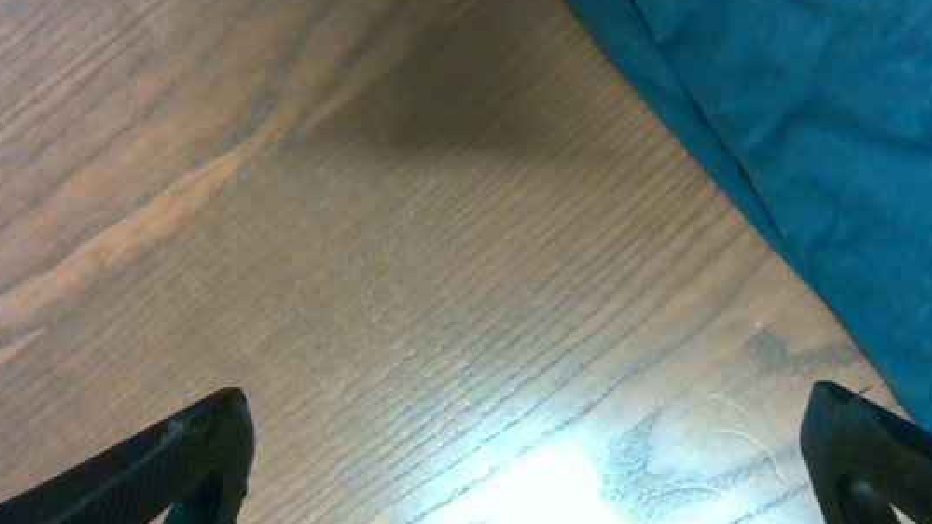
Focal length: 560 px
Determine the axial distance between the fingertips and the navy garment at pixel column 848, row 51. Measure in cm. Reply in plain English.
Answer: About 16.8cm along the axis.
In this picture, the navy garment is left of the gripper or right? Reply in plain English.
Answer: Easy: right.
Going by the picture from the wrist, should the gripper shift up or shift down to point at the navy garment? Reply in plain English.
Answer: Needs to go up.
